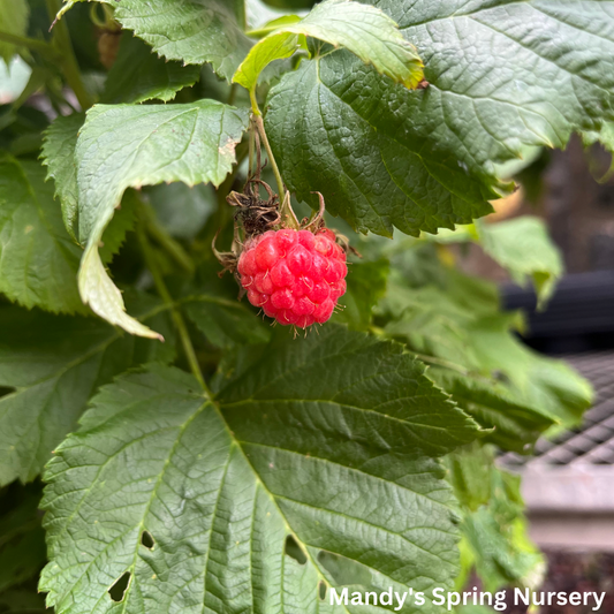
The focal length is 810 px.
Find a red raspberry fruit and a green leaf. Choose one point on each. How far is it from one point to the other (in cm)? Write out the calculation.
Red raspberry fruit: pixel (294, 275), depth ≈ 13.2 cm
Green leaf: pixel (143, 165), depth ≈ 11.9 cm
Offset in the image plane ≈ 2.7 cm
Depth offset = 13.2 - 11.9 = 1.3 cm
Distance = sqrt(offset in the image plane^2 + depth offset^2) = sqrt(2.7^2 + 1.3^2) = 3.0 cm
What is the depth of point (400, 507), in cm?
15.1
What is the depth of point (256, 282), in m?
0.14
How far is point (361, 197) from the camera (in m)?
0.14
